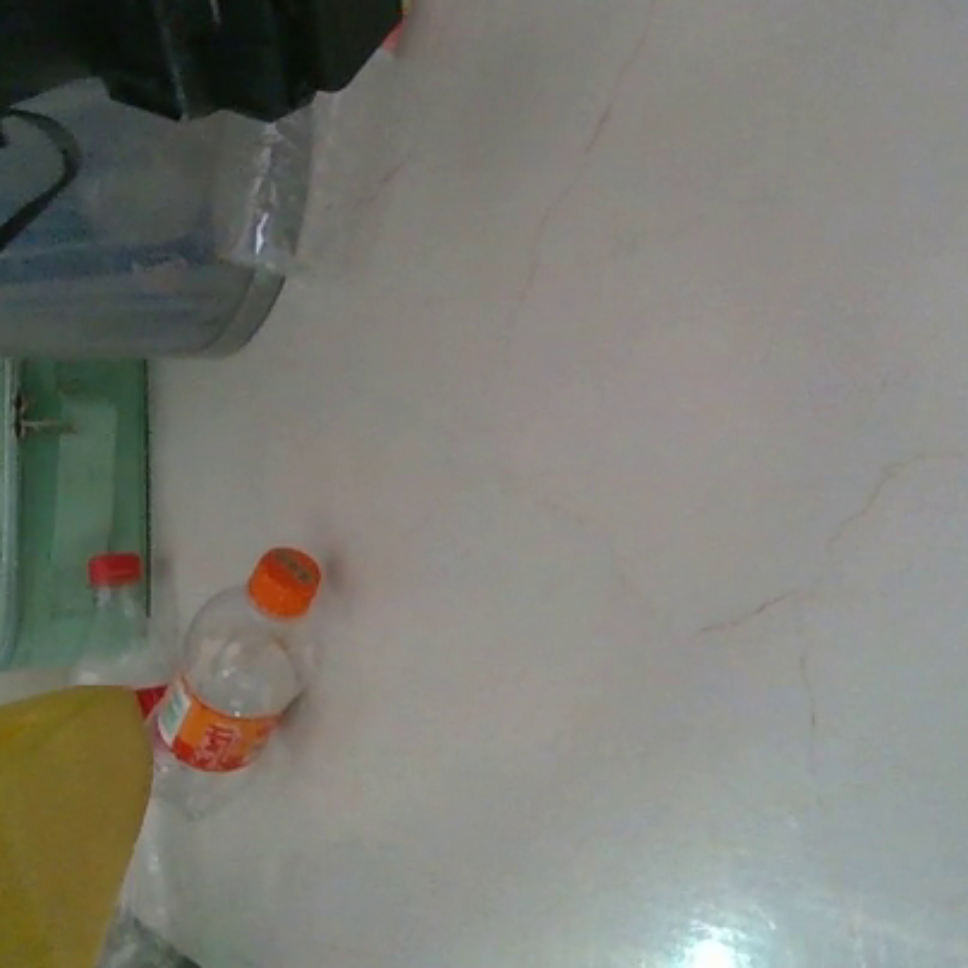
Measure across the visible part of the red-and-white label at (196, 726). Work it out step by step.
Actual span ≈ 5.2 cm
Edge pixels: (158, 709), (256, 753)
Span in pixels = √((256 - 158)² + (753 - 709)²) = 107 px
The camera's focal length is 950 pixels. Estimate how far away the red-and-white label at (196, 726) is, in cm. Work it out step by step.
Distance from the camera = focal length × actual span / span in pixels = 950 × 5.2 / 107 = 46.2 cm
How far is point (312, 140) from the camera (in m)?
0.416
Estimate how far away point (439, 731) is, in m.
0.394
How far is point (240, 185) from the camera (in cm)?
42.1
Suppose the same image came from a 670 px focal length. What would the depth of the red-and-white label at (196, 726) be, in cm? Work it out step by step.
Distance from the camera = focal length × actual span / span in pixels = 670 × 5.2 / 107 = 32.6 cm
